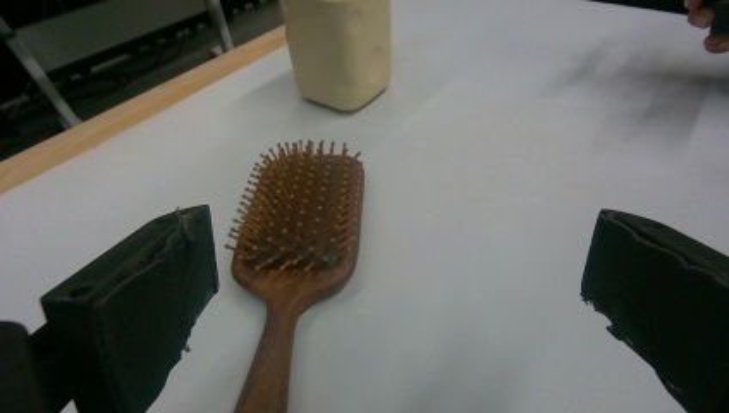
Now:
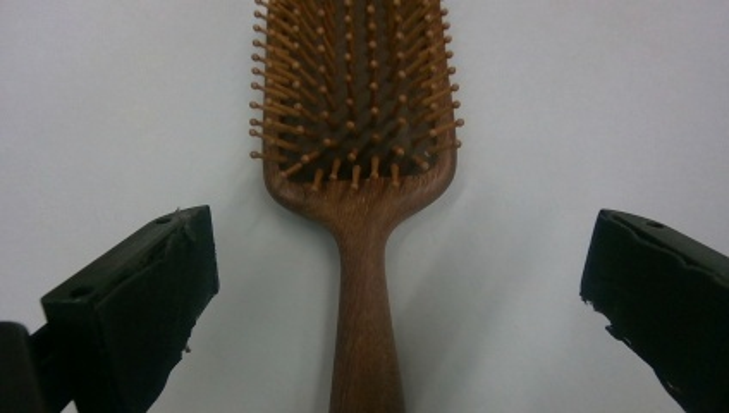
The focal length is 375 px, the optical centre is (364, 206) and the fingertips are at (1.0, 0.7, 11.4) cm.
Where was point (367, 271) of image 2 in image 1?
[281, 325]
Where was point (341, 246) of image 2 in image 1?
[268, 310]
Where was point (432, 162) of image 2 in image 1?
[338, 263]
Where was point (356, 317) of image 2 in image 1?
[265, 354]
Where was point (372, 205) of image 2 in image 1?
[294, 285]
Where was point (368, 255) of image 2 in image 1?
[284, 315]
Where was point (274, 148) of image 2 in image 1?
[242, 246]
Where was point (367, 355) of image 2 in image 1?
[266, 379]
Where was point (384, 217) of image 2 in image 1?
[301, 295]
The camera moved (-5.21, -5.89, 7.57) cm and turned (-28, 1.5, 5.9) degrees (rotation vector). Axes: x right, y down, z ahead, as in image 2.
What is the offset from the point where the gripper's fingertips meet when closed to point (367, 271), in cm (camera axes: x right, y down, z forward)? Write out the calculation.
Match in image 1: (281, 325)
Lens distortion: small
Corrected for the turn = (281, 325) rotated by (28, -1.5, -5.9) degrees = (277, 146)
Shift in y = 146 − 271 = -125 px
Pixels from centre = 146 − 206 = -60 px
Depth = (focal length × move down − pixels from centre × move ahead) ÷ shift = (375 × (-5.89) − (-60) × 7.57) ÷ (-125) = (-2208.75 − (-454.2)) ÷ (-125) = -1754.55 ÷ (-125) = 14.0 cm
Right of the camera = (x − centre x) × depth ÷ focal length = (367 − 364) × 14.0 ÷ 375 = 0.1 cm
Down from the camera = (y − centre y) × depth ÷ focal length = (271 − 206) × 14.0 ÷ 375 = 2.4 cm
From the fingertips = (right, down, depth) − fingertips = (0.1, 2.4, 14.0) − (1.0, 0.7, 11.4) = (-0.9, 1.7, 2.6) cm
Would closing now pinch that exact spot? no
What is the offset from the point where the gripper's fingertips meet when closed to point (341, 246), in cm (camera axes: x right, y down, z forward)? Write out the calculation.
Match in image 1: (268, 310)
Lens distortion: small
Corrected for the turn = (268, 310) rotated by (28, -1.5, -5.9) degrees = (261, 133)
Shift in y = 133 − 246 = -113 px
Pixels from centre = 133 − 206 = -73 px
Depth = (focal length × move down − pixels from centre × move ahead) ÷ shift = (375 × (-5.89) − (-73) × 7.57) ÷ (-113) = (-2208.75 − (-552.61)) ÷ (-113) = -1656.14 ÷ (-113) = 14.7 cm
Right of the camera = (x − centre x) × depth ÷ focal length = (341 − 364) × 14.7 ÷ 375 = -0.9 cm
Down from the camera = (y − centre y) × depth ÷ focal length = (246 − 206) × 14.7 ÷ 375 = 1.6 cm
From the fingertips = (right, down, depth) − fingertips = (-0.9, 1.6, 14.7) − (1.0, 0.7, 11.4) = (-1.9, 0.9, 3.3) cm
Would closing now pinch that exact spot? no
